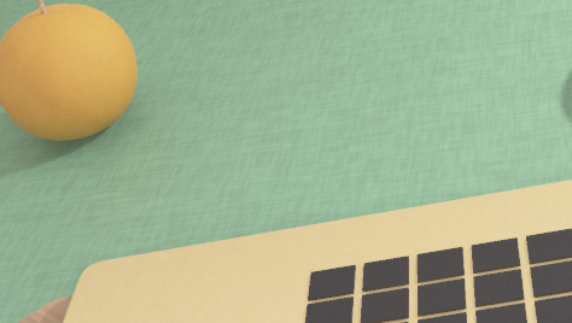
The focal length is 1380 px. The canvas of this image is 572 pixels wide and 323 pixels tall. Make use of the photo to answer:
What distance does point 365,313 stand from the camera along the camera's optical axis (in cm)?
45.5

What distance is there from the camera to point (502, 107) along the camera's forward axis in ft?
1.92

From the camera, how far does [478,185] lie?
0.54 metres

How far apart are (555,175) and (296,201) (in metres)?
0.10

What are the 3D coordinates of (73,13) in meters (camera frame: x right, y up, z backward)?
(-0.098, 0.068, -0.639)

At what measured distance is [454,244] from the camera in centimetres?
47.9

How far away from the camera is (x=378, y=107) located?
0.61m

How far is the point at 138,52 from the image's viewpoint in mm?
739

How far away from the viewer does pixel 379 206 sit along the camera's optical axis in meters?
0.54

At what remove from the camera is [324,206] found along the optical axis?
0.55 meters

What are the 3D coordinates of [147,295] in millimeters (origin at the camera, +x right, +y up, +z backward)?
(-49, -48, -500)

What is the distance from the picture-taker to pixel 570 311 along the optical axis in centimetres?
42.8

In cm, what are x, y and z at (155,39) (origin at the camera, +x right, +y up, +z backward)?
(-7.1, 6.6, -75.0)
